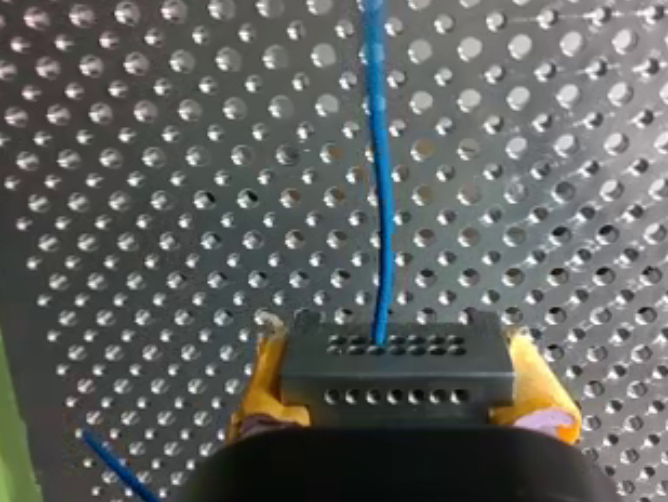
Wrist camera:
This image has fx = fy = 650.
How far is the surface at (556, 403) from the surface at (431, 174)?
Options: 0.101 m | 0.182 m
0.182 m
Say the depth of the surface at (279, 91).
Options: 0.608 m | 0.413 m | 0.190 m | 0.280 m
0.280 m
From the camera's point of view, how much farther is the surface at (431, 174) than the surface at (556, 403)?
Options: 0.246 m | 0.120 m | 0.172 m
0.172 m
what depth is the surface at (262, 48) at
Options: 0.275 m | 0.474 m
0.275 m
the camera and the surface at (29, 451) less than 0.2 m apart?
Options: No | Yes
No
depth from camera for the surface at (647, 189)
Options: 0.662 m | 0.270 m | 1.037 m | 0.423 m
0.270 m
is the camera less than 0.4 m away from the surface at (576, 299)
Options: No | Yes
Yes
